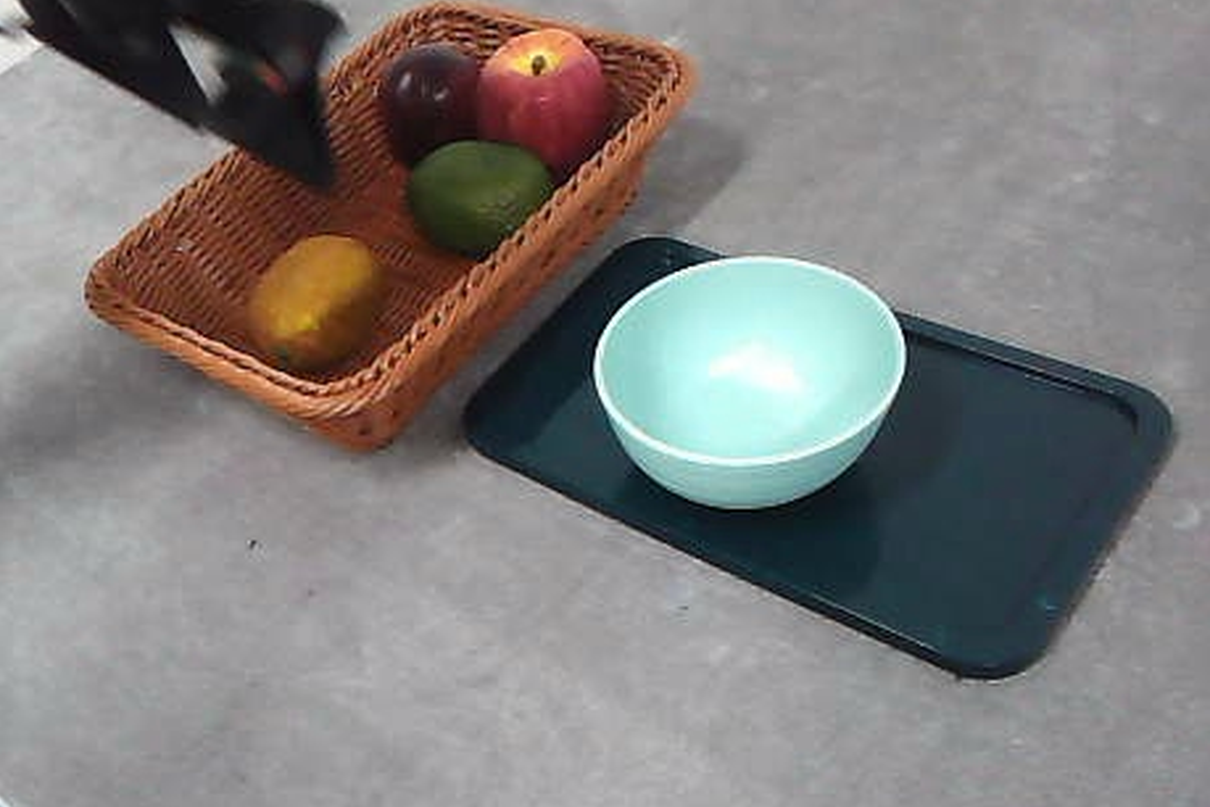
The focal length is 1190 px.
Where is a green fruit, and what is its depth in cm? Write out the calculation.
Pixel: (481, 196)
Edges: (422, 234), (524, 149)
Span in the image = √((524 − 422)² + (234 − 149)²) = 133 px
Actual span ≈ 6.4 cm
Distance = focal length × actual span ÷ span in the image = 1190 × 6.4 ÷ 133 = 57.3 cm
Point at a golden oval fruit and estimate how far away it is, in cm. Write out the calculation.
Pixel: (320, 301)
Edges: (274, 260), (362, 348)
Span in the image = √((362 − 274)² + (348 − 260)²) = 124 px
Actual span ≈ 6.0 cm
Distance = focal length × actual span ÷ span in the image = 1190 × 6.0 ÷ 124 = 57.6 cm
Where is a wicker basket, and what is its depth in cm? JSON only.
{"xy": [204, 233], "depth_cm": 61.5}
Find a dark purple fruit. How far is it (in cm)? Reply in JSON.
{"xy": [431, 90], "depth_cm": 62.0}
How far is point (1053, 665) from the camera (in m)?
0.433
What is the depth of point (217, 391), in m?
0.610
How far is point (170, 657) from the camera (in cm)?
51.0
